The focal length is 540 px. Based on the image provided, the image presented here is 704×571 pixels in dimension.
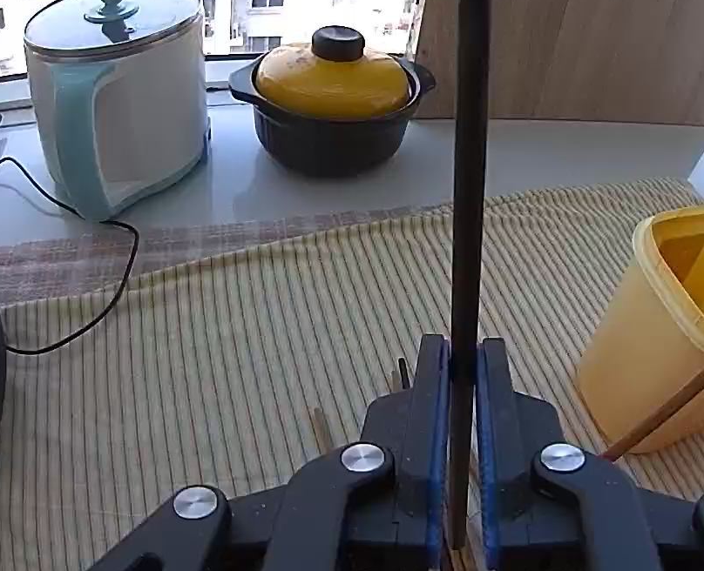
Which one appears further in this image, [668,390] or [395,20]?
[395,20]

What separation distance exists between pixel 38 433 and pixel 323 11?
0.539 metres

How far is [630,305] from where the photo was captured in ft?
0.929

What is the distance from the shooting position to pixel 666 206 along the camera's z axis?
51.5 cm

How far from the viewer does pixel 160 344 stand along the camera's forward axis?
359 mm

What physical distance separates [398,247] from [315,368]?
0.136 metres

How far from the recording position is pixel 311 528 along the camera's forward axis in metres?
0.073

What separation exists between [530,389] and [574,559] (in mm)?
309

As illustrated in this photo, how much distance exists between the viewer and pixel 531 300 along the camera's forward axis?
16.47 inches

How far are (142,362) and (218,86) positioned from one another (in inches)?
14.40

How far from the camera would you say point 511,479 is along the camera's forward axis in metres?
0.080

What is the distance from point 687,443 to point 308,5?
599mm

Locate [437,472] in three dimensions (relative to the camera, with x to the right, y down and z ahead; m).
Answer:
(0.013, 0.031, 0.085)

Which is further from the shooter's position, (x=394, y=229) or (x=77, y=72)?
(x=394, y=229)

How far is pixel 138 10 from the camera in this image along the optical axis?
1.286 feet

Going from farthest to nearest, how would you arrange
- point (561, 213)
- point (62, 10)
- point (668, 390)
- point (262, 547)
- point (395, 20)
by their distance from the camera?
point (395, 20) → point (561, 213) → point (62, 10) → point (668, 390) → point (262, 547)

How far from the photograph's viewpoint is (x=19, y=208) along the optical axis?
1.418 ft

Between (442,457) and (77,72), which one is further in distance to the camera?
(77,72)

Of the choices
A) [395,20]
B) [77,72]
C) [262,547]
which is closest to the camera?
[262,547]

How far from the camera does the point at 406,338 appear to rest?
0.386 metres

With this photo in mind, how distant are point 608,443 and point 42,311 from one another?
414 mm

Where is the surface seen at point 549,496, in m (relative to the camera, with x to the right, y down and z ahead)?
(0.030, 0.035, 0.077)

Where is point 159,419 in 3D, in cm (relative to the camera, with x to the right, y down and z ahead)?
(-12.6, 8.6, 32.3)
